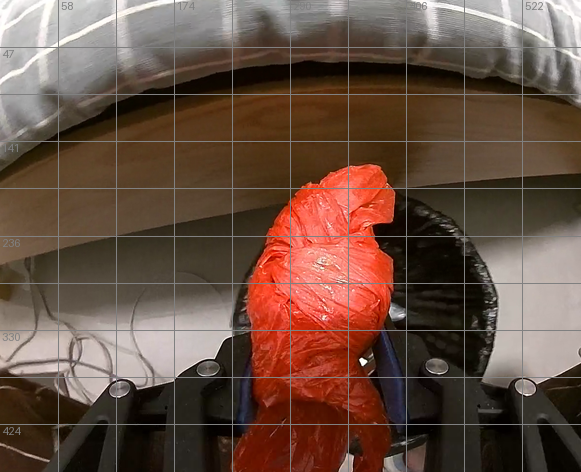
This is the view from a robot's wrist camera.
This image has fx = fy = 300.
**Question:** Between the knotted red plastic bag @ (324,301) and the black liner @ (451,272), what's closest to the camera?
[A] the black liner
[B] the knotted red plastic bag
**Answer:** B

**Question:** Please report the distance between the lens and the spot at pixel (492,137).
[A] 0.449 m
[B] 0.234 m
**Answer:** B

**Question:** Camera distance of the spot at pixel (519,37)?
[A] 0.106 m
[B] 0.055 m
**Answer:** A

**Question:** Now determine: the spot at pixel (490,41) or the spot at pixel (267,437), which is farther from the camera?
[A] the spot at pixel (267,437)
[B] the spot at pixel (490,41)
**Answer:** B

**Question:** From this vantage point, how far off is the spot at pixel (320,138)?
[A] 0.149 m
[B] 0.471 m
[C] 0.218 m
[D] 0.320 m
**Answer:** C

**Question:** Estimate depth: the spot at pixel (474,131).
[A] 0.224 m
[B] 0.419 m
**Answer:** A

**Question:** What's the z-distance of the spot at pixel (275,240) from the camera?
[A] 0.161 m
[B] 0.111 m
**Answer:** B

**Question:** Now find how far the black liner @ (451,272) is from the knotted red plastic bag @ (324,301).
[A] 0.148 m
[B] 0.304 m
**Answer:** B

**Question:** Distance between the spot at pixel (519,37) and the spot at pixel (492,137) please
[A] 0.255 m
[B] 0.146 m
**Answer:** B

